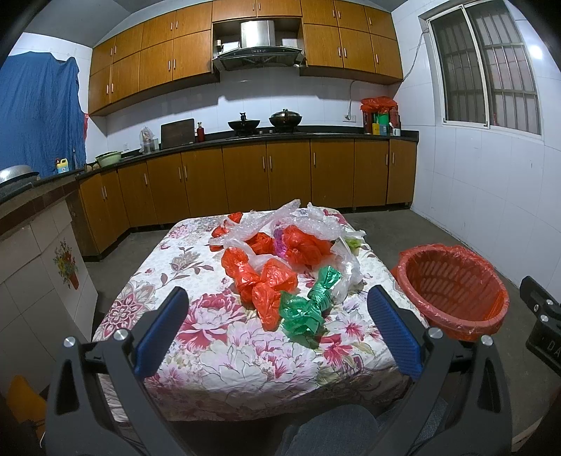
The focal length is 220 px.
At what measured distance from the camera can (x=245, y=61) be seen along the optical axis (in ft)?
5.36

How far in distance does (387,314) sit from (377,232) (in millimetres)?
1732

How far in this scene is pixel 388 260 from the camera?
1.29 m

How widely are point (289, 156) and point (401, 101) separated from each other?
1.54 m

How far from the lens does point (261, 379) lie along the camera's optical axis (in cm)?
21.5

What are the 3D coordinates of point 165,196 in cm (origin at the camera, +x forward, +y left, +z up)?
(181.5, 107.0, 30.8)

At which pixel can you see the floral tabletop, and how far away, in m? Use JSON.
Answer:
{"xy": [196, 351], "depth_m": 0.245}

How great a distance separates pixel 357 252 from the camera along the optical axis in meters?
0.46

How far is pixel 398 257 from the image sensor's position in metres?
1.29

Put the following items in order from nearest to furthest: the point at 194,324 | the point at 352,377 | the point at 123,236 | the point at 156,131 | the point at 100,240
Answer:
the point at 352,377
the point at 194,324
the point at 100,240
the point at 123,236
the point at 156,131

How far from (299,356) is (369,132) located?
8.108 feet

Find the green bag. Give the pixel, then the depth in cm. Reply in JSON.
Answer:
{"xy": [309, 305], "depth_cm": 28.7}

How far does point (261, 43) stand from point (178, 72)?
85.9 centimetres

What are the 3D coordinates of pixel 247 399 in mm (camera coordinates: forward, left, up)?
(210, 40, -217)

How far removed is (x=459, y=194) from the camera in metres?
1.32

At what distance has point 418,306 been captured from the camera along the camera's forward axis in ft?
0.93

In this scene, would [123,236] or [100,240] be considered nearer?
[100,240]

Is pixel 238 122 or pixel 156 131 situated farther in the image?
pixel 156 131

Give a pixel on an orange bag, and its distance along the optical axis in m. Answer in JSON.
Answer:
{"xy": [263, 281], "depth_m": 0.334}

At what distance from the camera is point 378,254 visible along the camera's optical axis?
1.36 meters
